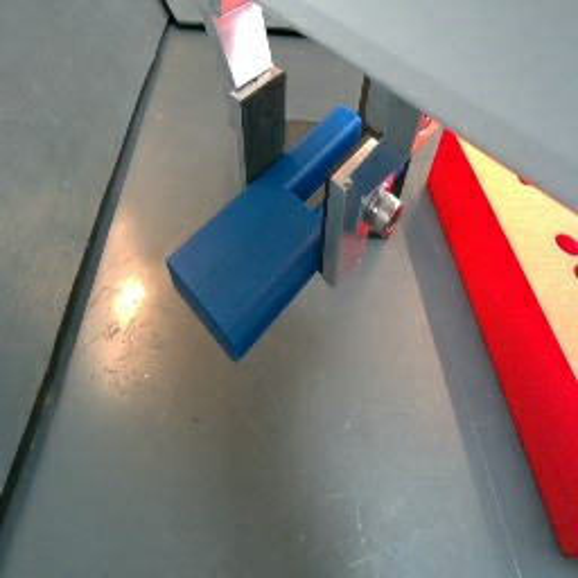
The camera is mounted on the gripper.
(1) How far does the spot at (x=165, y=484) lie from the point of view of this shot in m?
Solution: roughly 0.181 m
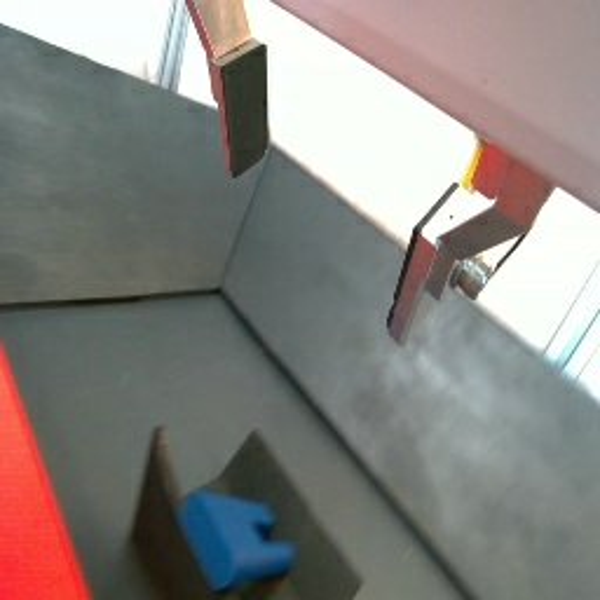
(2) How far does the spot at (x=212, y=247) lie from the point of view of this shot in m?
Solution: roughly 0.512 m
